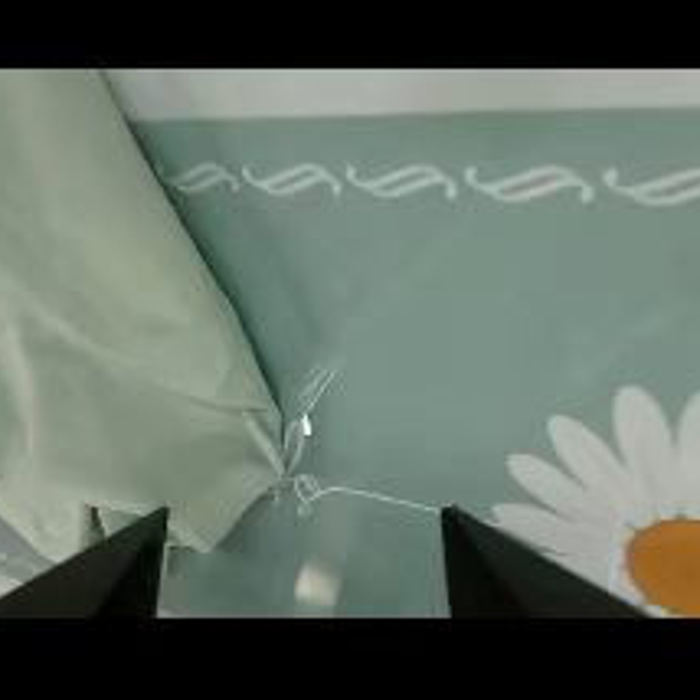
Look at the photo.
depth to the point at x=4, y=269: 291 mm.
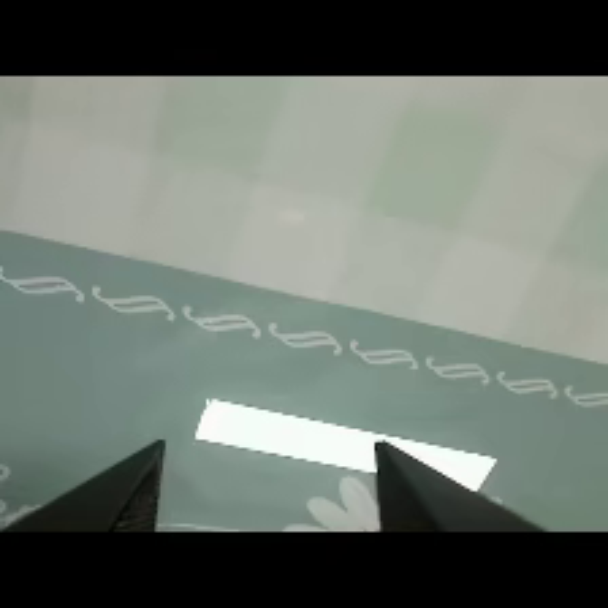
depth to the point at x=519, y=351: 268 mm.
